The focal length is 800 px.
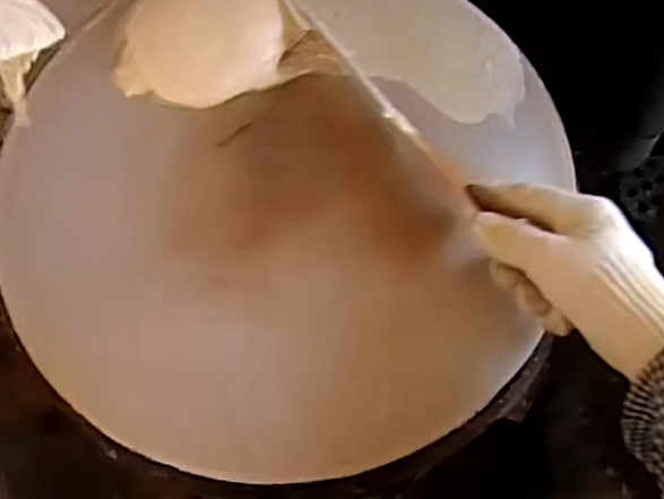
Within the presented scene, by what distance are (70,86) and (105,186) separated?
0.276 ft

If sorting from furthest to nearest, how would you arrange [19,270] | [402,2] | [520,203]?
1. [402,2]
2. [19,270]
3. [520,203]

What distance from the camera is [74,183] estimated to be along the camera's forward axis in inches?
21.79

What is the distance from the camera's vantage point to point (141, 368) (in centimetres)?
51.5

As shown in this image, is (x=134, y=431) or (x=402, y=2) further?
(x=402, y=2)

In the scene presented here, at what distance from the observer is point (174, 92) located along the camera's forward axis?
1.887 feet

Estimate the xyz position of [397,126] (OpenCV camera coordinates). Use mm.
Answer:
(43, -81, 530)

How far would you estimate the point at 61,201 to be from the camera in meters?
0.548

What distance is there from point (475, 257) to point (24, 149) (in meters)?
0.316

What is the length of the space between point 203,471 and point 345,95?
0.265 m

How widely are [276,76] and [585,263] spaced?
0.871ft

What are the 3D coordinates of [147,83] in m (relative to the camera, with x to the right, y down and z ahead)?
(-0.130, -0.117, 0.579)

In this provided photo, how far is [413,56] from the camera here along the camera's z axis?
0.590m

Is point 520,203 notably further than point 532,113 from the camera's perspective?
No

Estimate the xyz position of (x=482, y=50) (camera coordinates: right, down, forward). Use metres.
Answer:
(0.110, -0.145, 0.587)

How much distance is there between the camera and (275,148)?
54.9 cm

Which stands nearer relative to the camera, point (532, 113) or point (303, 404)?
point (303, 404)

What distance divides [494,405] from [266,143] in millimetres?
232

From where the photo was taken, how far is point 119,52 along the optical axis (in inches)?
23.24

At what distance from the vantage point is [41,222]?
544 millimetres

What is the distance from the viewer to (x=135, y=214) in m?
0.544

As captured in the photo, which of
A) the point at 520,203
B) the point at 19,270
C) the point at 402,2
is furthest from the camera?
the point at 402,2

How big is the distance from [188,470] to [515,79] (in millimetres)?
351
